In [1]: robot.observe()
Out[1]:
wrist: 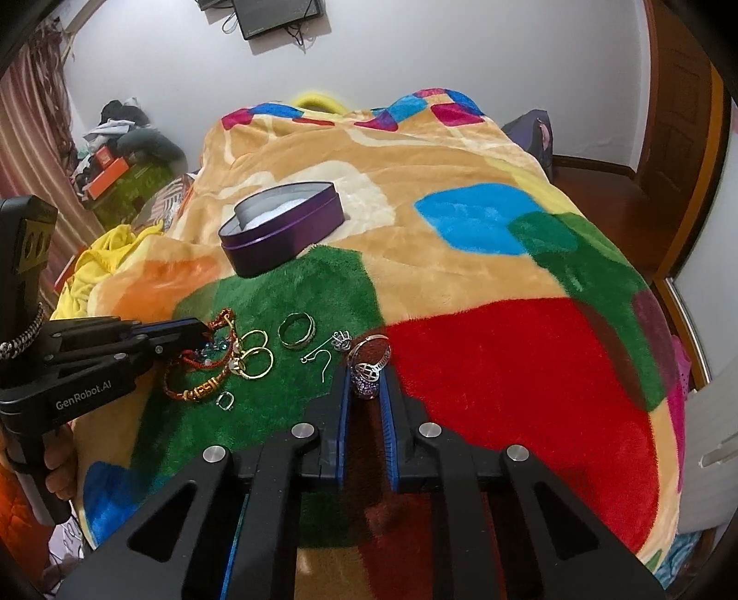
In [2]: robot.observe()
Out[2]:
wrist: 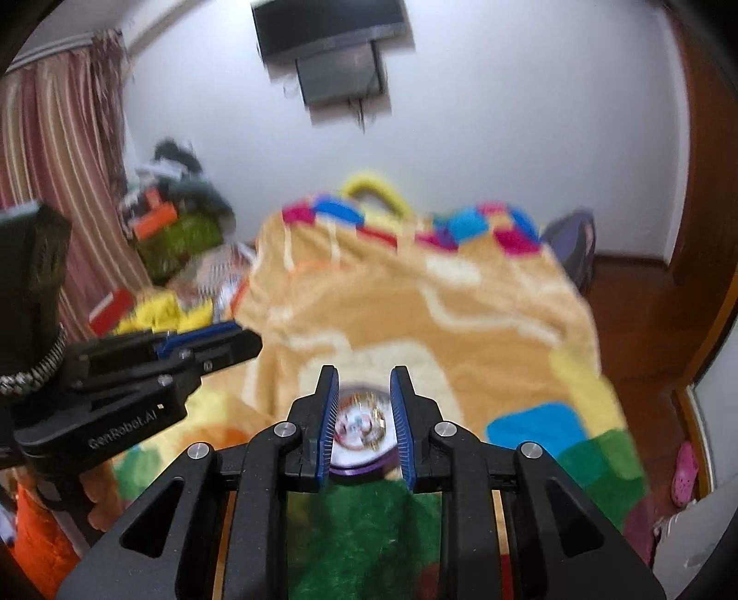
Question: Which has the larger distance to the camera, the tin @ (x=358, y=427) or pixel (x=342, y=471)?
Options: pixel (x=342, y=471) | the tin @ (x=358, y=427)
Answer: the tin @ (x=358, y=427)

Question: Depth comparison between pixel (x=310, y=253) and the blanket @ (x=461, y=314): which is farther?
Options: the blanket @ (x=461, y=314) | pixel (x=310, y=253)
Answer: pixel (x=310, y=253)

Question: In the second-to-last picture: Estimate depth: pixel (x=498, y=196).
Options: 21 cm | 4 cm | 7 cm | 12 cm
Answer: 21 cm

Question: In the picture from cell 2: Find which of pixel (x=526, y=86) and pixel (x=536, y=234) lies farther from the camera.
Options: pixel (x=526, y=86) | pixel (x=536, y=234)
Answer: pixel (x=526, y=86)

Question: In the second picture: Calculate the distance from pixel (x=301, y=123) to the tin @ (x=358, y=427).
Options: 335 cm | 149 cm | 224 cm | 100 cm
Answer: 149 cm

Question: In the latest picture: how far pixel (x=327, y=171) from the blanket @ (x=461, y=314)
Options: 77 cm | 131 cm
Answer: 131 cm

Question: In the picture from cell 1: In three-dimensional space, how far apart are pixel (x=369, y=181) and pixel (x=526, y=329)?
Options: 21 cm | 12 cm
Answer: 21 cm

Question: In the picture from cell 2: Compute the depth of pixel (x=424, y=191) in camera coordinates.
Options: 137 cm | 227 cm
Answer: 137 cm

